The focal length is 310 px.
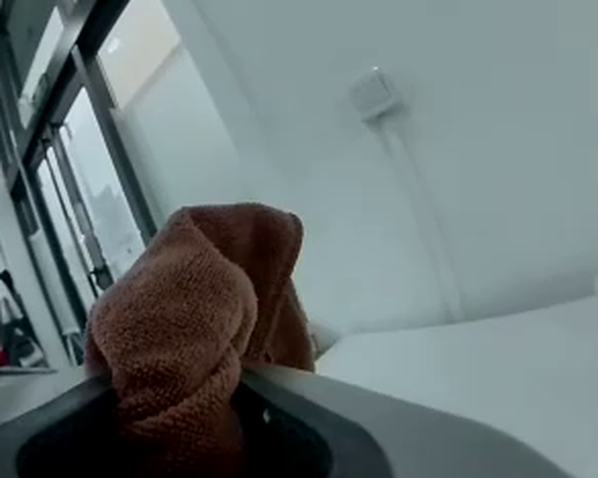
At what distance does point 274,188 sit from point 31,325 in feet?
11.649

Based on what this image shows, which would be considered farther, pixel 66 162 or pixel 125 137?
pixel 66 162

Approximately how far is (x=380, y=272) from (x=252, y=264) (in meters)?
0.698

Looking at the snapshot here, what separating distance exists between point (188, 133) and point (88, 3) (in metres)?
1.058

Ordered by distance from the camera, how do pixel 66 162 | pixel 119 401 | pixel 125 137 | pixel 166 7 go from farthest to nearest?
pixel 66 162 → pixel 125 137 → pixel 166 7 → pixel 119 401

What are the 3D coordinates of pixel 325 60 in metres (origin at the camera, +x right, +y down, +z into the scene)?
(0.083, -0.400, 0.668)

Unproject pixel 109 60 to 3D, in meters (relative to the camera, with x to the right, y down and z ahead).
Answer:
(-1.075, -1.107, 1.432)

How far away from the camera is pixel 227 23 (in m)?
0.722

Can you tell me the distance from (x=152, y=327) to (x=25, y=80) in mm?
3687

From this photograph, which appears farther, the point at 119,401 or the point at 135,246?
the point at 135,246

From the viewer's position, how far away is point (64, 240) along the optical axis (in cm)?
221.0

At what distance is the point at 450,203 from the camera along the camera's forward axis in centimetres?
65.6

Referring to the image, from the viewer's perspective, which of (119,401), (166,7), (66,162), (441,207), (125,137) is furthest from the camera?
(66,162)

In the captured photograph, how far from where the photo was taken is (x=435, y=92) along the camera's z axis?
1.971ft

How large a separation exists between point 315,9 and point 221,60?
288 mm

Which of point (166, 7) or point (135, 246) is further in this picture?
point (135, 246)

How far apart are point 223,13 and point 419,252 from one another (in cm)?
78.2

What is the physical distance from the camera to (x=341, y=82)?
67.1 centimetres

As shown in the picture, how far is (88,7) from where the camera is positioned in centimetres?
117.0

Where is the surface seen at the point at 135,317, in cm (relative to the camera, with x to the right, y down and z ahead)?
(-4.3, 2.3, 7.5)

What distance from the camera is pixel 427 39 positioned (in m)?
0.570

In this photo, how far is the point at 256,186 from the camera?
2.704 feet

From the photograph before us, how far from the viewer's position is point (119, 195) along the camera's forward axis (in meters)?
1.634
